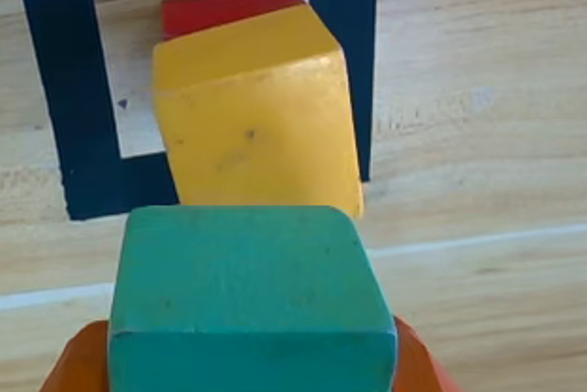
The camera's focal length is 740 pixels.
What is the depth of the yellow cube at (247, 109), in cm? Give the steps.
Physical size ≈ 3.9 cm
Edges: (157, 117), (348, 102)
Size in pixels = sqrt((348 - 157)^2 + (117 - 102)^2) = 192 px
Distance = focal length * physical size / size in pixels = 740 * 3.9 / 192 = 15.0 cm
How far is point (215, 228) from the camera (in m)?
0.120
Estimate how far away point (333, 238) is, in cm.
11.9
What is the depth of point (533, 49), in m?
0.227
